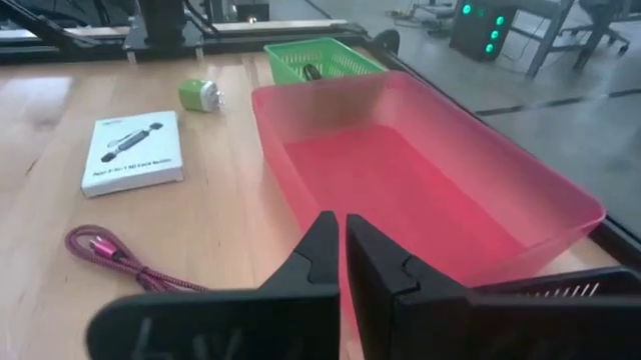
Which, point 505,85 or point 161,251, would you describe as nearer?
point 161,251

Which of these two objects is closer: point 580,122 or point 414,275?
point 414,275

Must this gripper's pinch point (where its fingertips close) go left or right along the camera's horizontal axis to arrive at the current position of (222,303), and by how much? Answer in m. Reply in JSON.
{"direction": "left", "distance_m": 0.021}

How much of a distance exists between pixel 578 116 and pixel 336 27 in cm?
243.2

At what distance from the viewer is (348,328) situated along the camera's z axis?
0.211 m

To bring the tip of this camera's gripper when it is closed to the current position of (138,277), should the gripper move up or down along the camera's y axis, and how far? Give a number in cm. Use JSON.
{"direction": "down", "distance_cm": 4.9}

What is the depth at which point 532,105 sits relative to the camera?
7.835 ft

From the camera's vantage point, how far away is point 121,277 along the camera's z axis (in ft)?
0.759

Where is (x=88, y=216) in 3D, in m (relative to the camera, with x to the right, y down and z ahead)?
(-0.195, 0.032, 0.275)

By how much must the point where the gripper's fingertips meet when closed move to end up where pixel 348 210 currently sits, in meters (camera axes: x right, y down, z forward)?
(0.016, 0.010, 0.186)

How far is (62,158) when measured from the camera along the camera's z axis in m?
0.332

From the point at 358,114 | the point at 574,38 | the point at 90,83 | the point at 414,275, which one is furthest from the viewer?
the point at 574,38

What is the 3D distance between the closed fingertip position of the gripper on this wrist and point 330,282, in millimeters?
47

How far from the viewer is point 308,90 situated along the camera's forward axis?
35.1 centimetres

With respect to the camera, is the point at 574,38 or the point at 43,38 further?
the point at 574,38

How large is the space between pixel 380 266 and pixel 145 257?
0.231 metres

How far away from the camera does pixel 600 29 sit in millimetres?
2924

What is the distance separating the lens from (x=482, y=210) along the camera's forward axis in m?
0.302

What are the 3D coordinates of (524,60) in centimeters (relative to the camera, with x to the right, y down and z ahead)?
(185.0, -106.6, 291.8)

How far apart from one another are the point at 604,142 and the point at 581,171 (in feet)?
1.529

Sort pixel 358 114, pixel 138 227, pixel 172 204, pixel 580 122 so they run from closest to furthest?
pixel 138 227
pixel 172 204
pixel 358 114
pixel 580 122

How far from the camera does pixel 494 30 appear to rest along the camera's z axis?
2.913 meters

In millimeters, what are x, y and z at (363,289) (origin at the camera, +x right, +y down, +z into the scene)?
(11, 28, 82)

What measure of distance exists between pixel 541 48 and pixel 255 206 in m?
3.348

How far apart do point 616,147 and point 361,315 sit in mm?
2657

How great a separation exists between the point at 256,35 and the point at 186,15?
0.126 metres

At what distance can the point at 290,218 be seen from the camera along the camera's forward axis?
286mm
